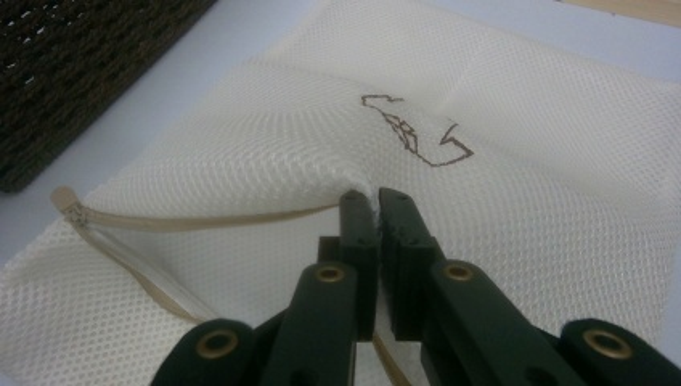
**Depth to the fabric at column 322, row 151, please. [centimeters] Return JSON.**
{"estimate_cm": 13.6}

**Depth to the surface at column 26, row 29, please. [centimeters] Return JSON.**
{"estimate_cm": 20.9}

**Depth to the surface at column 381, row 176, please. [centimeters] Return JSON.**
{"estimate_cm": 16.9}

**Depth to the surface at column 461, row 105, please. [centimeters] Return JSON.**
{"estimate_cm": 24.5}

